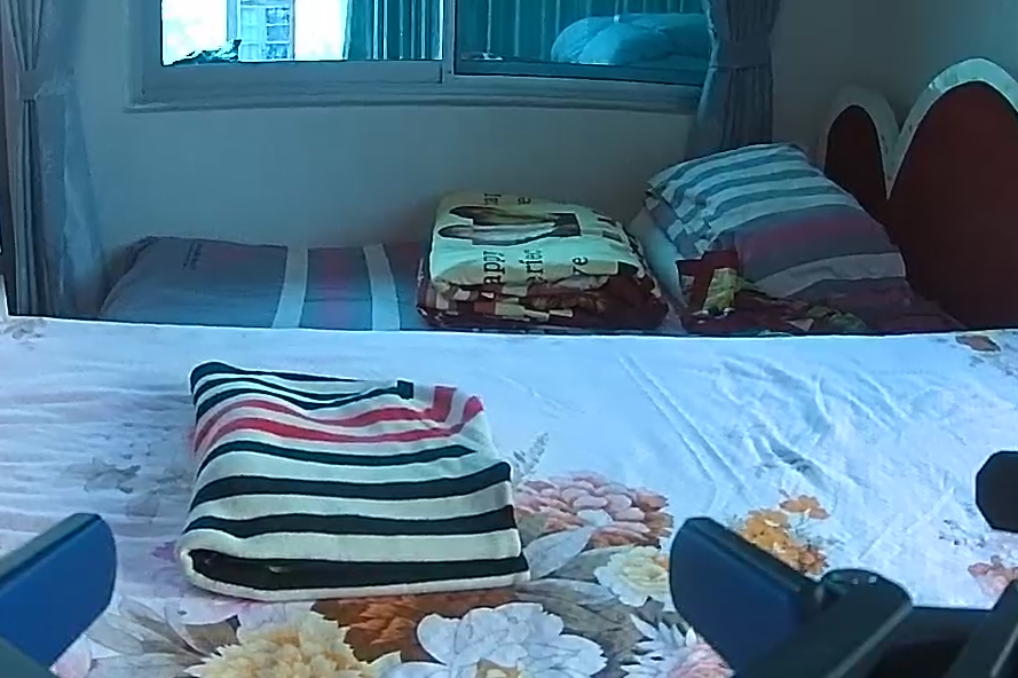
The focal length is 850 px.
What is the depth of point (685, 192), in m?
1.970
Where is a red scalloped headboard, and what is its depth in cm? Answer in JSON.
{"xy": [992, 219], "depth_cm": 150.7}
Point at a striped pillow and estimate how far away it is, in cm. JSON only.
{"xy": [774, 219], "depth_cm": 168.3}
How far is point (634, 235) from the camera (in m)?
2.094
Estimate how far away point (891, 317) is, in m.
1.608
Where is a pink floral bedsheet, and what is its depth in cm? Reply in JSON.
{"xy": [763, 436], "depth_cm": 69.7}
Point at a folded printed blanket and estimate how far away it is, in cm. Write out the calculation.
Location: (534, 259)
Edges: (423, 261), (646, 264)
Apparent span = √((646 - 423)² + (264 - 261)²) = 223 px
Real span ≈ 44.8 cm
Distance from the camera = focal length × real span / apparent span = 850 × 44.8 / 223 = 170.8 cm
